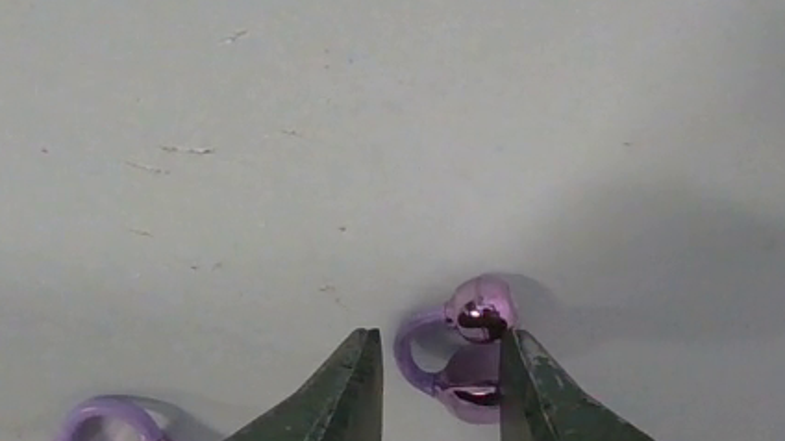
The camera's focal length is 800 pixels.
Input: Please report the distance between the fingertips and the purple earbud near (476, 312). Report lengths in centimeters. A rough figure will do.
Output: 1
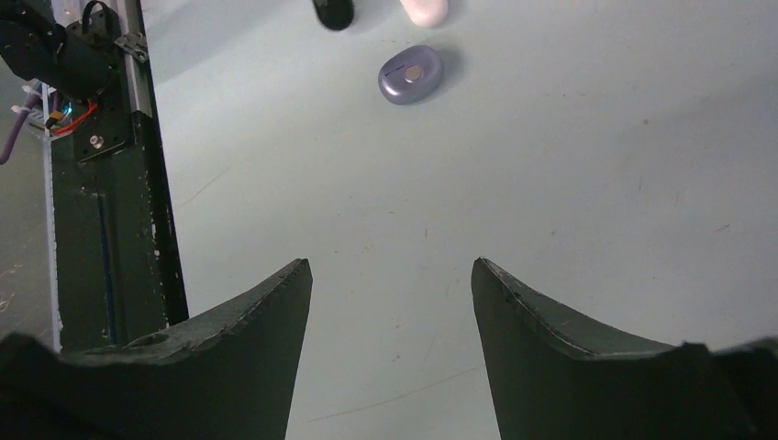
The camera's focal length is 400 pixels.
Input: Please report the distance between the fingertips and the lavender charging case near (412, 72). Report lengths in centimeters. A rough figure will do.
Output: 26
